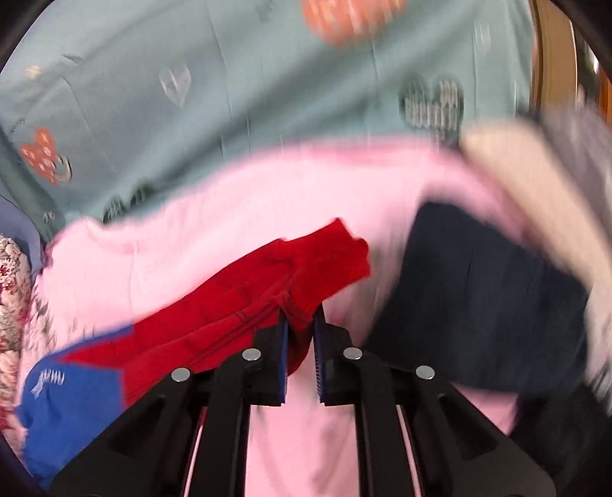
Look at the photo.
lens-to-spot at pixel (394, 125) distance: 343 millimetres
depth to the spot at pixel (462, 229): 186 millimetres
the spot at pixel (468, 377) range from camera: 123 millimetres
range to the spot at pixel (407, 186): 292 millimetres
